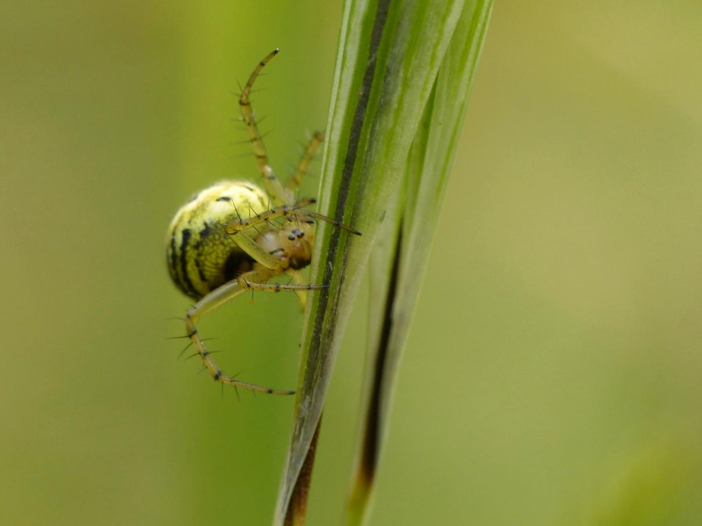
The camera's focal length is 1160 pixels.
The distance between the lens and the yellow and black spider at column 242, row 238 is 38 mm.
